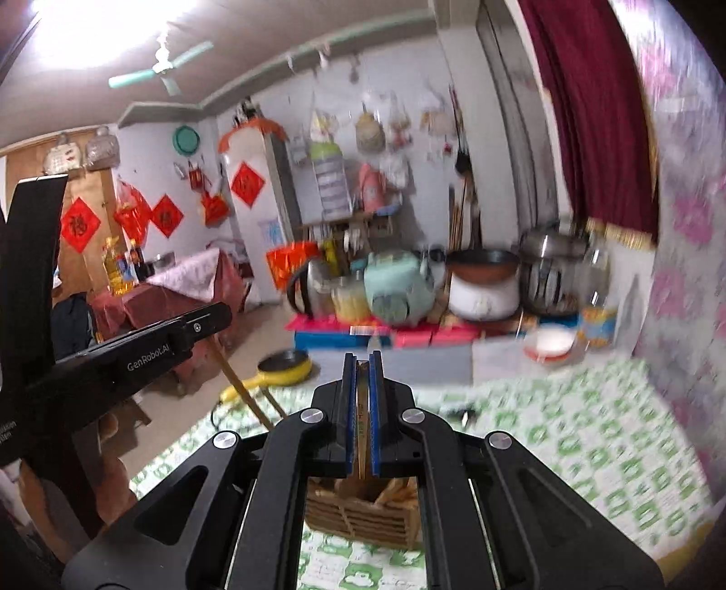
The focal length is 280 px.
### How far does the camera sit from the spot at 449,303 in centimeters?
85.2 centimeters

### Distance of the spot at 537,153 from the lens in centimeters?
161.2 centimeters

### Which is nearer to the camera, would you say: the spot at 196,175 or the spot at 577,128?
the spot at 577,128

### How far is the spot at 196,175 located from the spot at 576,343 in centimeters?
322.9 centimeters

